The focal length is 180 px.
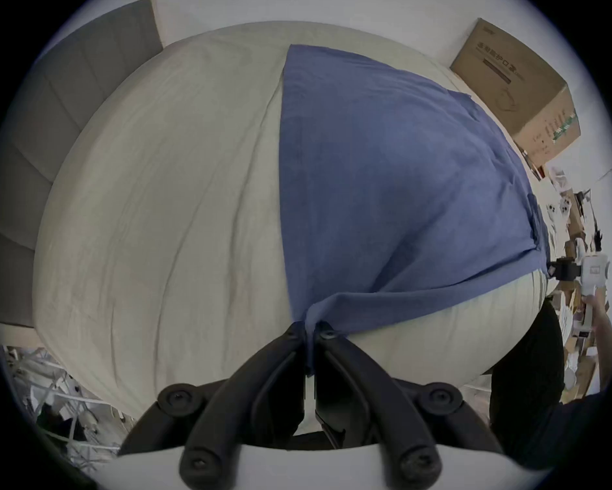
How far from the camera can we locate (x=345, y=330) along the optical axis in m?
0.116

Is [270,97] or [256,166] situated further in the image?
[270,97]

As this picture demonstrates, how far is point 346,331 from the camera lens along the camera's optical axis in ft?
0.382

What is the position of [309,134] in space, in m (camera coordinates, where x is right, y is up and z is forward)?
(0.003, 0.103, 0.153)

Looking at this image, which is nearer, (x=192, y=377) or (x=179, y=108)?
(x=192, y=377)

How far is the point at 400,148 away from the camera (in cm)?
15.9

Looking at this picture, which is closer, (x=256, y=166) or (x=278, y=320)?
(x=278, y=320)

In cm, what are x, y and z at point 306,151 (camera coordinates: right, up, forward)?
(0.0, 8.1, 14.6)

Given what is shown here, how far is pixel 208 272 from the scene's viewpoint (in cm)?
11.3

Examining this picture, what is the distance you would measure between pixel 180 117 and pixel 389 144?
0.239 metres

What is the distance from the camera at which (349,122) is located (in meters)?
0.162

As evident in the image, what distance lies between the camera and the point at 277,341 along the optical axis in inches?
3.22

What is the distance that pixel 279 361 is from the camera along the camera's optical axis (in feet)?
0.225

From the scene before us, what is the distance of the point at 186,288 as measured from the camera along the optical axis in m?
0.109

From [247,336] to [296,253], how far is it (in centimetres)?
6.4

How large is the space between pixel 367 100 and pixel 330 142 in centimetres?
10.8

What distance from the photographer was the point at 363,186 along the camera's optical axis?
0.141 metres

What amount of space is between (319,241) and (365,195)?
0.179 feet

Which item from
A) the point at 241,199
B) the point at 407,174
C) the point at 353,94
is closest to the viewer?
the point at 241,199

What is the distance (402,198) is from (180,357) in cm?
21.5

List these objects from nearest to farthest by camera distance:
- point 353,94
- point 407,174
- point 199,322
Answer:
point 199,322, point 407,174, point 353,94

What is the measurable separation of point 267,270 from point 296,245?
0.026m

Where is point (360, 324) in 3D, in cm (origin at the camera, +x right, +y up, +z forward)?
(3.8, -5.5, 11.7)
